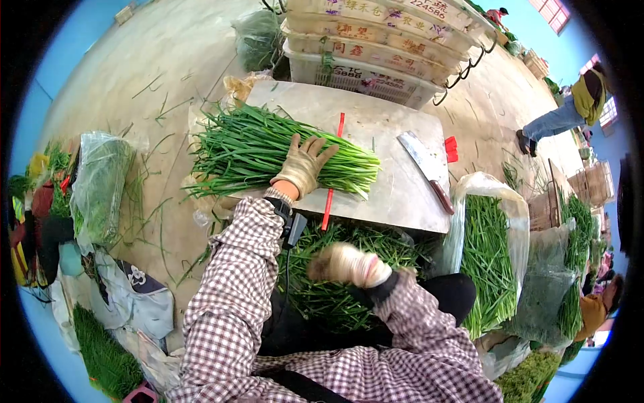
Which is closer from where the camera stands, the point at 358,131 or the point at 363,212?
the point at 363,212

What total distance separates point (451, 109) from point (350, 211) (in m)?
1.217

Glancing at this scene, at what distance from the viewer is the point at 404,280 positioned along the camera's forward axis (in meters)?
0.334

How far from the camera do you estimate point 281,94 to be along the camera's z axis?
585mm

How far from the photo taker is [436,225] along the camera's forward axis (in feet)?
1.726

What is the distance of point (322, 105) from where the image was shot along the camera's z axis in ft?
1.929

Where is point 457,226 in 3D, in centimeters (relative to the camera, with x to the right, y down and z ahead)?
(41.6, 6.1, 52.7)

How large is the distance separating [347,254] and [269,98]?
52.0 cm

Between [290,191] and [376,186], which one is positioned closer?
[290,191]

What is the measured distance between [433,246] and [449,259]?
0.299 ft

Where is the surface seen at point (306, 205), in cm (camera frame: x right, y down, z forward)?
(-3.6, -0.2, 50.9)

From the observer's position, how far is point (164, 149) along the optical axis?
834mm

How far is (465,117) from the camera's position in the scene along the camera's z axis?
109.3 cm

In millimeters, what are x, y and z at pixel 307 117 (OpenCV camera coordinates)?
(-40, -264, 569)

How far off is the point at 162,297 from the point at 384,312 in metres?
0.944

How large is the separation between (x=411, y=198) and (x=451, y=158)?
9.65 inches

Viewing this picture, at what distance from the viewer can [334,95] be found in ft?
1.982

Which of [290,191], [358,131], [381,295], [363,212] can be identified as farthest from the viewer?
[358,131]

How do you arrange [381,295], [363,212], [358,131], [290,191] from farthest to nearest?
[358,131] → [363,212] → [290,191] → [381,295]

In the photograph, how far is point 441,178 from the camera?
569 millimetres

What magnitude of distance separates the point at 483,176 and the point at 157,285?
1411 mm

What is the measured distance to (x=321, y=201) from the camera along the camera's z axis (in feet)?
1.688

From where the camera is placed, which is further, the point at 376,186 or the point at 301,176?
the point at 376,186
